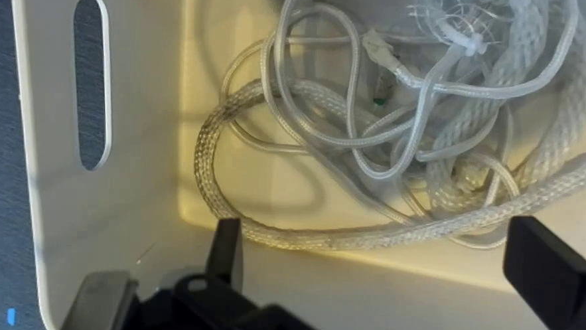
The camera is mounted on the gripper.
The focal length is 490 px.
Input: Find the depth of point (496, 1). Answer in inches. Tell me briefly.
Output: The distance between the lens and point (496, 1) is 11.2 inches.
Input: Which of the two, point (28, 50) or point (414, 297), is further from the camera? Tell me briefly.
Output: Out of point (28, 50) and point (414, 297), the one further from the camera is point (414, 297).
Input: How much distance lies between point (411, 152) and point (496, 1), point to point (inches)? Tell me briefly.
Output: The vector from point (411, 152) to point (496, 1) has a length of 3.9 inches.
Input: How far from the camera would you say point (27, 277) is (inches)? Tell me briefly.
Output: Along the camera's viewing axis, point (27, 277) is 61.7 inches out.
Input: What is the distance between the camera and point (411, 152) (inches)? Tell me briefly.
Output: From where the picture was taken, point (411, 152) is about 12.2 inches away.
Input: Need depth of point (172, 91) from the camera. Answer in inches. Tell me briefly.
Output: Point (172, 91) appears at a camera distance of 14.7 inches.
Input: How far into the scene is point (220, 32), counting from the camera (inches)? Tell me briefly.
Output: Seen from the camera, point (220, 32) lies at a depth of 14.4 inches.
